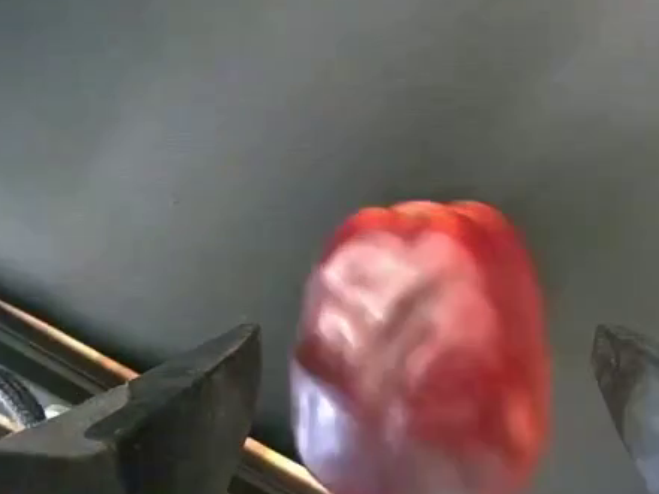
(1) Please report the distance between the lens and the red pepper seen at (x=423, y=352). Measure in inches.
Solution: Approximately 4.4 inches.
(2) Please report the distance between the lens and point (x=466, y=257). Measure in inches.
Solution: Approximately 4.4 inches.
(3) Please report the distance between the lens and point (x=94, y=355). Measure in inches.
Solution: Approximately 7.9 inches.
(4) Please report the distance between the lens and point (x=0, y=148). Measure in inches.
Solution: Approximately 7.0 inches.
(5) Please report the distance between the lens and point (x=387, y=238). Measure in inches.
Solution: Approximately 4.6 inches.
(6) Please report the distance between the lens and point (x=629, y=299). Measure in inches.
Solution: Approximately 5.9 inches.
